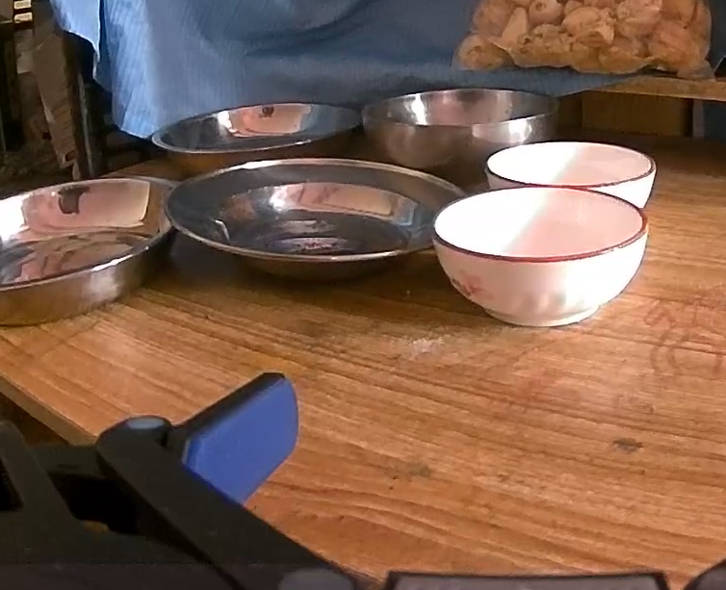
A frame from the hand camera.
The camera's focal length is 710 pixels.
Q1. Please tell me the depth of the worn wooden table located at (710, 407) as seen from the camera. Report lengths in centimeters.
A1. 21.3

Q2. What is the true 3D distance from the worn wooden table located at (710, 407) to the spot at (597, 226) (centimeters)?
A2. 10.9

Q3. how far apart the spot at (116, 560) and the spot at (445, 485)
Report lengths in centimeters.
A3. 14.9

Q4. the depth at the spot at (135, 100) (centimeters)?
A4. 54.0

